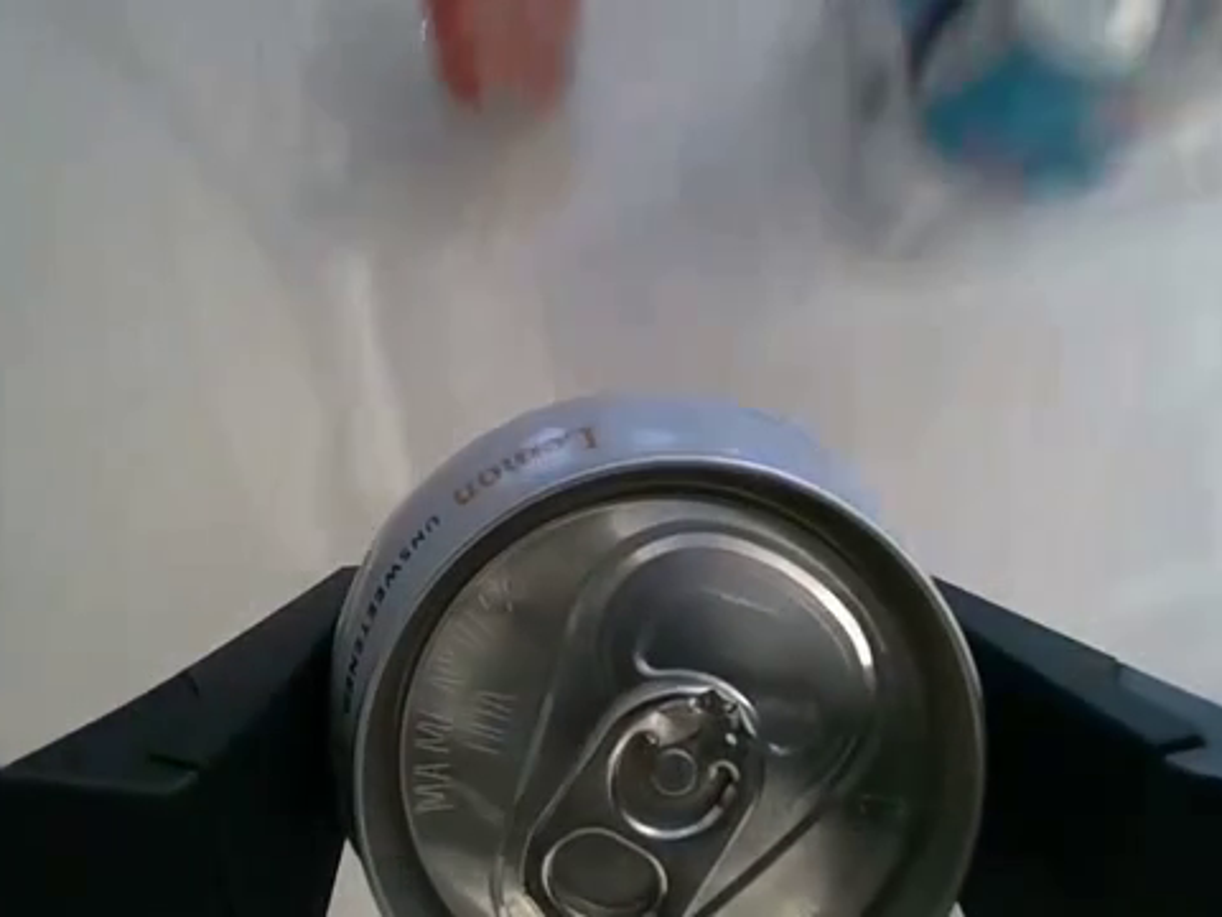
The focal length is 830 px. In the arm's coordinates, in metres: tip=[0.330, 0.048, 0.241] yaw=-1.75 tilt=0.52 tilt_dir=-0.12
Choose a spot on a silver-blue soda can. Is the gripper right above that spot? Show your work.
Silver-blue soda can: pixel (663, 689)
Where the gripper would land: (625, 601)
Offset right in the image ~ 0.001 m
Offset up in the image ~ -0.007 m
Image right, in the arm's axes = (cos(yaw), sin(yaw)) = (cos(-1.75), sin(-1.75)) = (-0.178, -0.984)
Image up, in the arm's axes = (-sin(yaw), cos(yaw)) = (0.984, -0.178)
Move = offset right * image right + offset up * image up = 0.001 * (-0.178, -0.984) + (-0.007) * (0.984, -0.178) = (-0.007, 0.000) m
Target = tip + move = (0.330, 0.048) + (-0.007, 0.000) = (0.323, 0.048) m
Distance to move = sqrt((-0.007)**2 + 0.000**2) = 0.007 m
Lined up (within 0.02 m)? 0.007 < 0.02, so yes
